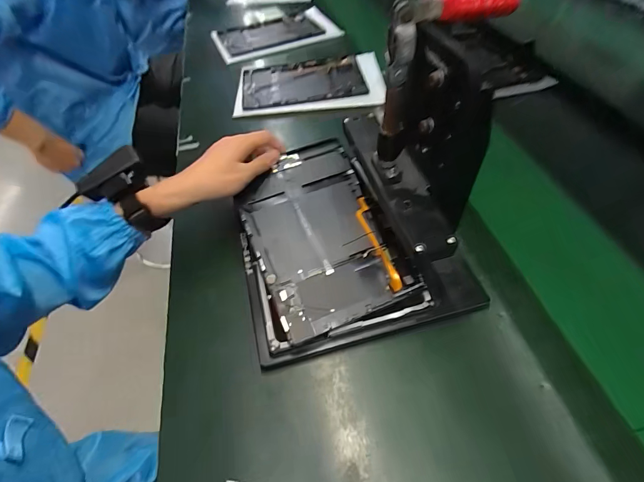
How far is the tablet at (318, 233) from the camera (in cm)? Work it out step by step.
Edges: (282, 157), (350, 324)
Real size: about 20.9 cm
Size in pixels = sqrt((350 - 282)^2 + (324 - 157)^2) = 180 px
Focal length: about 350 px
Depth = focal length * real size / size in pixels = 350 * 20.9 / 180 = 40.6 cm
